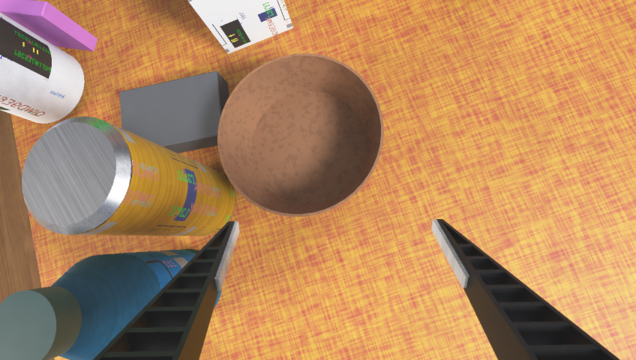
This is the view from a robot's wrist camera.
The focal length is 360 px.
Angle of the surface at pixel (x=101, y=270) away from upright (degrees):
28 degrees
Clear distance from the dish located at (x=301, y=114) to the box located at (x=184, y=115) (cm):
1.0cm
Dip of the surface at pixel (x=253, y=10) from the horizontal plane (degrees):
90 degrees
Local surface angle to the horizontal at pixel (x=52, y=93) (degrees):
90 degrees
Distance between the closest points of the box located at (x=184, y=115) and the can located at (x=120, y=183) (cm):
1.7cm
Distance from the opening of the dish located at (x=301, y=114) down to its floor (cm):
3.7cm
